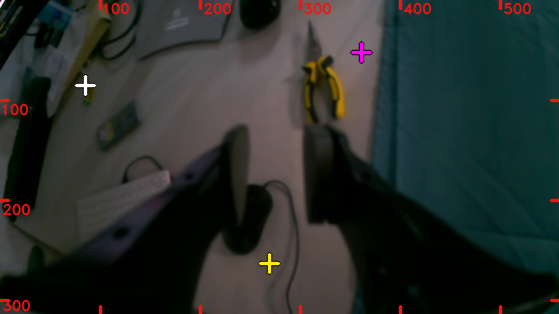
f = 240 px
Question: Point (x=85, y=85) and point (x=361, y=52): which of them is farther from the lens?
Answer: point (x=85, y=85)

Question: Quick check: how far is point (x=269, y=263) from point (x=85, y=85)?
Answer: 75.2 centimeters

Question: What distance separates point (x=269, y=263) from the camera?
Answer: 33.6 centimeters

